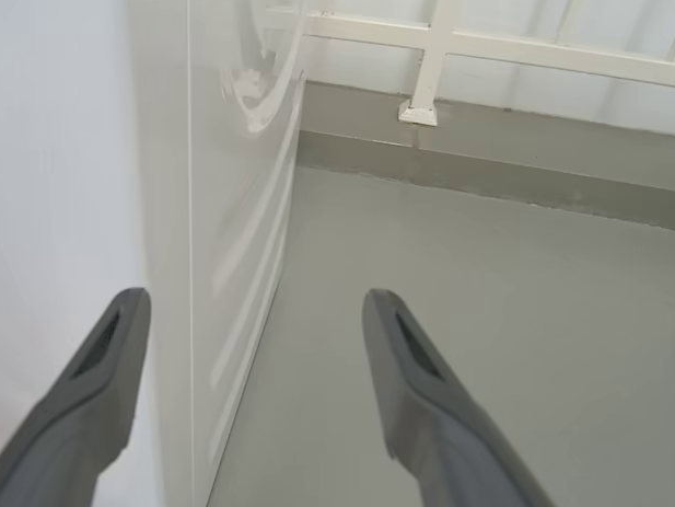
[request] The point at (574, 343) — depth?
a) 1527 millimetres b) 718 millimetres
[reply] b
[request] The point at (205, 43) — depth?
a) 93 millimetres b) 42 millimetres c) 204 millimetres d) 19 millimetres
[reply] c
[request] Work out how far the point at (220, 112) is from the camera's viewpoint.
a) 661 millimetres b) 1077 millimetres c) 249 millimetres d) 406 millimetres
[reply] c
[request] How far from the camera would you say the point at (443, 112) is?
a) 1053 millimetres b) 4734 millimetres c) 497 millimetres d) 2233 millimetres
[reply] a
